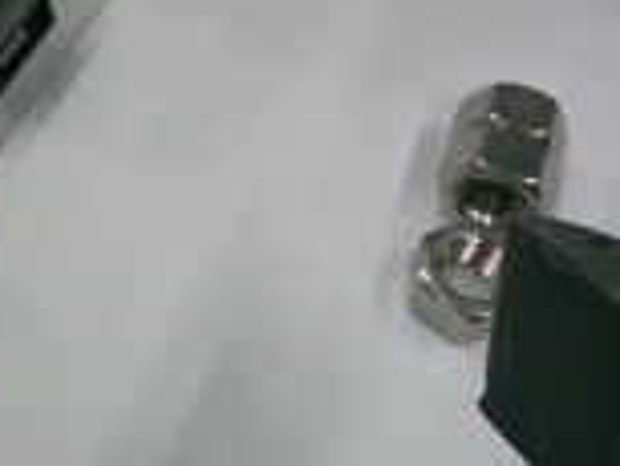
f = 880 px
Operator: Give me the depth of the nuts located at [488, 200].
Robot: 19.1 cm.
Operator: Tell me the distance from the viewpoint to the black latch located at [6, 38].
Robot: 18.4 cm.
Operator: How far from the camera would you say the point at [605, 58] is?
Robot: 23.2 cm.
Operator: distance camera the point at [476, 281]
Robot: 18.6 cm.
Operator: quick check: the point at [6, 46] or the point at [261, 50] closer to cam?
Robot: The point at [6, 46].
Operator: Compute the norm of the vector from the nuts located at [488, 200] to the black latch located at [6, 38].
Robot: 10.9 cm.
